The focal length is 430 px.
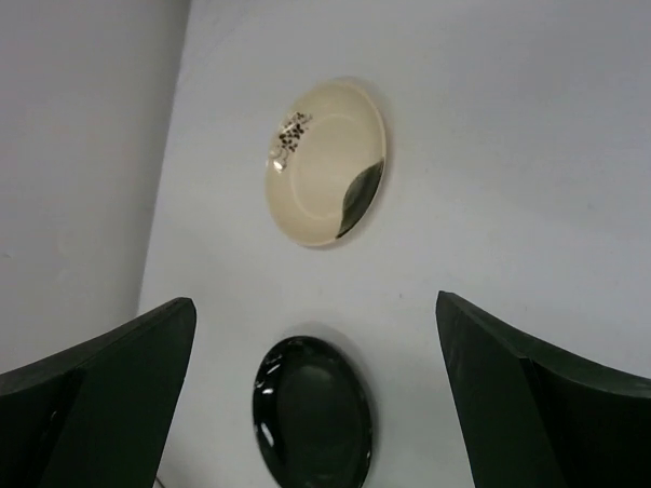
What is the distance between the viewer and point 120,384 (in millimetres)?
96

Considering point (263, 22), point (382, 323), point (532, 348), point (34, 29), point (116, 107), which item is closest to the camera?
point (532, 348)

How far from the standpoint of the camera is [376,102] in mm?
371

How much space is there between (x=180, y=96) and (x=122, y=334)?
58.6 centimetres

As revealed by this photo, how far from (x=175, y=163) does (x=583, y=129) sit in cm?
51.6

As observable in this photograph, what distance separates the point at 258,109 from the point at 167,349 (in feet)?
1.338

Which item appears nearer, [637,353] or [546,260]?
[637,353]

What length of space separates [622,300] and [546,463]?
211 millimetres

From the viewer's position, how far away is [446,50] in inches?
12.91

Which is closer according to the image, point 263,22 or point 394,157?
point 394,157

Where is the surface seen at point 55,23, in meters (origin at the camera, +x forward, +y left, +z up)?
(0.553, 0.349, 0.286)

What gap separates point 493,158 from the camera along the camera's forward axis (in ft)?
0.973

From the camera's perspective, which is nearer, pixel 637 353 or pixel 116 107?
pixel 637 353

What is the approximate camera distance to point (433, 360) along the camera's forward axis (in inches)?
12.43

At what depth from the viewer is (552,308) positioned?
0.864ft

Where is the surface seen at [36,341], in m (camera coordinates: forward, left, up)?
(0.607, 0.414, -0.140)

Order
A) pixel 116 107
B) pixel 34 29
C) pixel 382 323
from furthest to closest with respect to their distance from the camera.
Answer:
pixel 116 107
pixel 34 29
pixel 382 323

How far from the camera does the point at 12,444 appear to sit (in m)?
0.064

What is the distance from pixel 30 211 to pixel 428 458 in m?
0.578

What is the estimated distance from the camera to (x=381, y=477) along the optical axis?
0.338 meters

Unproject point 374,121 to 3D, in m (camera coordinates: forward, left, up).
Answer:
(0.360, -0.041, 0.103)

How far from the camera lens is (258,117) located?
1.595ft

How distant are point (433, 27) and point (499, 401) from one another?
0.324 meters
